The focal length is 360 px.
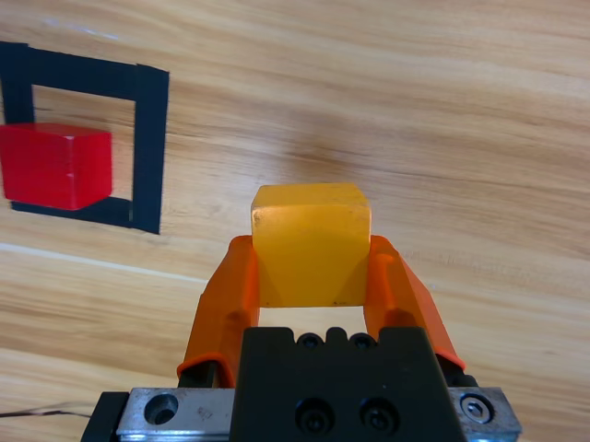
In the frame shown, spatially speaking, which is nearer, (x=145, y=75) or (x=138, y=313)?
(x=145, y=75)

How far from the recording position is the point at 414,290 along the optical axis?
4.21 inches

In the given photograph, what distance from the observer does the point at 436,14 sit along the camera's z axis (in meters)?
0.190

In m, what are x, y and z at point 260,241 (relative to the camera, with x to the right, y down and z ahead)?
(-0.012, 0.005, 0.127)

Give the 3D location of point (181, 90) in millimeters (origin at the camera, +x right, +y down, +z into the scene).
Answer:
(-66, -81, 210)

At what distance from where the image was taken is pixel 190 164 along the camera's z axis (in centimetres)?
22.4

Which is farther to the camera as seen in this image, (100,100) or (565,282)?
(565,282)

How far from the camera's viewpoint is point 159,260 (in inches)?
9.74

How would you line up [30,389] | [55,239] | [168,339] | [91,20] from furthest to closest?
[30,389] > [168,339] > [55,239] > [91,20]

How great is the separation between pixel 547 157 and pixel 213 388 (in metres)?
0.226

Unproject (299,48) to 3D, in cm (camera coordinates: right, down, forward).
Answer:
(0.2, -10.0, 19.9)

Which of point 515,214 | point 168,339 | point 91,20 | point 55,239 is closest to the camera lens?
point 91,20

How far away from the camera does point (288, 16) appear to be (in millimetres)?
194

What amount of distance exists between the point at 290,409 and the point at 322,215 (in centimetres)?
6.9

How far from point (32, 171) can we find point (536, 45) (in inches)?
10.91

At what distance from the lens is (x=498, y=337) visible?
0.834ft

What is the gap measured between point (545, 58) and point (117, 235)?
278 mm

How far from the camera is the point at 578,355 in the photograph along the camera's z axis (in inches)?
10.06

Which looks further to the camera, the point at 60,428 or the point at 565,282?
the point at 60,428

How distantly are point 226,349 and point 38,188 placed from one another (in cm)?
16.5

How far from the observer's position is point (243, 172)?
0.736 ft

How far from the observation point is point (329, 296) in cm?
13.4

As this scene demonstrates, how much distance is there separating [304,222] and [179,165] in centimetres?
13.2
